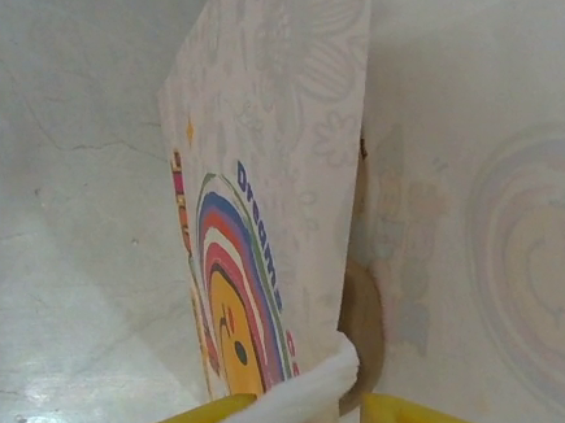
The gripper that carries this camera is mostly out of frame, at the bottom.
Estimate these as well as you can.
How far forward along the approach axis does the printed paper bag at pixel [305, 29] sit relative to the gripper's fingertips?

2.5 centimeters

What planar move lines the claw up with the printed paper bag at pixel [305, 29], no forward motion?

Left by 0.1 centimeters / up by 6.5 centimeters

